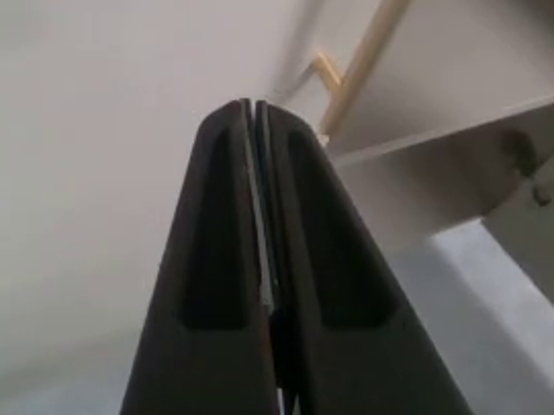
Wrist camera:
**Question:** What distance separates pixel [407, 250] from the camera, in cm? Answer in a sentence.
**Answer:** The distance from the camera to pixel [407, 250] is 91.7 centimeters.

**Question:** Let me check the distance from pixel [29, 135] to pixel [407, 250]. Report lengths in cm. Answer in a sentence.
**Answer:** distance from pixel [29, 135] to pixel [407, 250] is roughly 67.5 centimeters

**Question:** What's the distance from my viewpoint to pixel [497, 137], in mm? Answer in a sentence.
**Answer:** The camera is separated from pixel [497, 137] by 861 millimeters.

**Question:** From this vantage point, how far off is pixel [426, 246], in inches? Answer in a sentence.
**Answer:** The estimated depth of pixel [426, 246] from the camera is 36.6 inches.

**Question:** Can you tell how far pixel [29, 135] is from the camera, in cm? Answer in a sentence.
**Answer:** The z-distance from the camera to pixel [29, 135] is 31.5 centimeters.

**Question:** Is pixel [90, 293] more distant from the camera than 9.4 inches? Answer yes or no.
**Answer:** Yes

